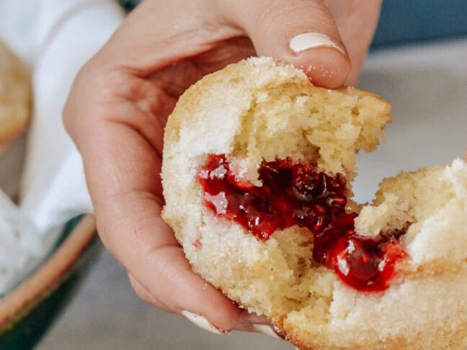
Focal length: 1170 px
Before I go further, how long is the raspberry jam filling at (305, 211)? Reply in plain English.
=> It's 4.5 cm long.
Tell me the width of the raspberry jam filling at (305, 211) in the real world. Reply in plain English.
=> My estimate is 1.8 cm.
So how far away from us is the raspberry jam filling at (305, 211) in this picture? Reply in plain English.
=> Its depth is about 24.7 cm.
